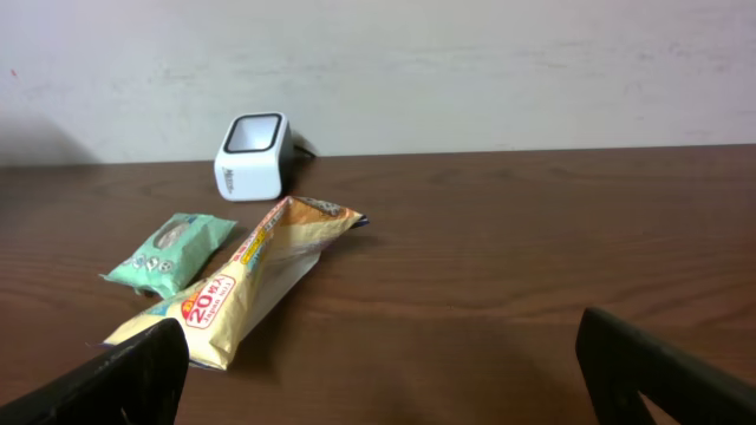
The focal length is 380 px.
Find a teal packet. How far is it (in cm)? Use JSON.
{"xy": [167, 261], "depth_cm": 36.0}
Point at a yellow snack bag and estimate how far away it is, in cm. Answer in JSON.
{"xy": [225, 305], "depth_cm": 24.8}
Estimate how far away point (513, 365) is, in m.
0.27
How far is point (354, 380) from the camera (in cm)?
27.4
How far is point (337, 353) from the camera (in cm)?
29.5
